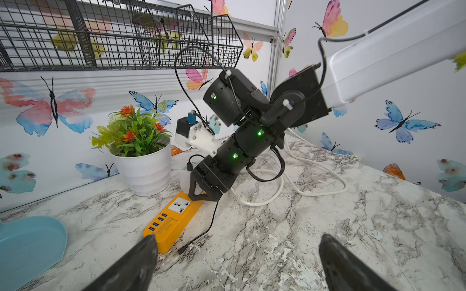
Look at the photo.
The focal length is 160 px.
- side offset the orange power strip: left 11.9 cm
